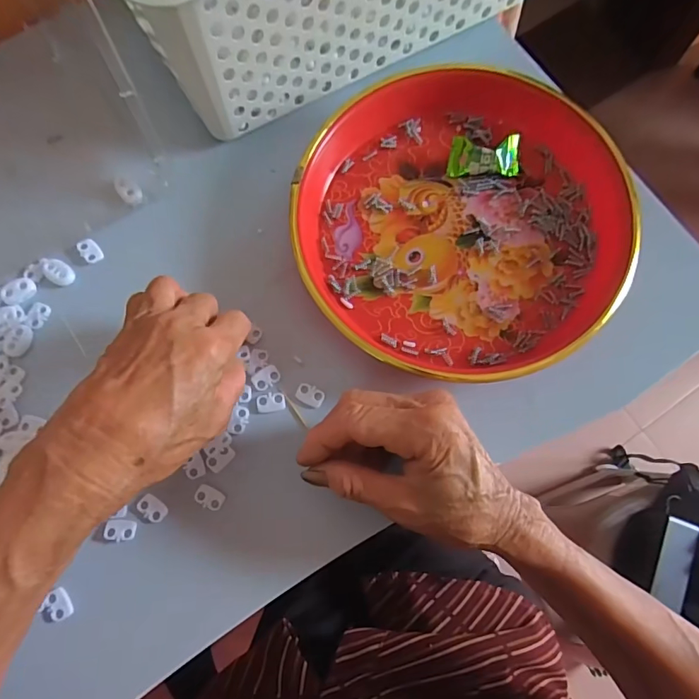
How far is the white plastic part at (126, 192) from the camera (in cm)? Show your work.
Edge pixels: (116, 178), (138, 205)
Physical size ≈ 2.5 cm
Apparent size = sqrt((138 - 116)^2 + (205 - 178)^2) = 35 px
Focal length ≈ 460 px
Distance from the camera = focal length * physical size / apparent size = 460 * 2.5 / 35 = 32.9 cm
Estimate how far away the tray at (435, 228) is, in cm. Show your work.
Edge pixels: (290, 223), (641, 223)
Physical size ≈ 23.6 cm
Apparent size = 641 - 290 = 351 px
Distance from the camera = focal length * physical size / apparent size = 460 * 23.6 / 351 = 30.9 cm
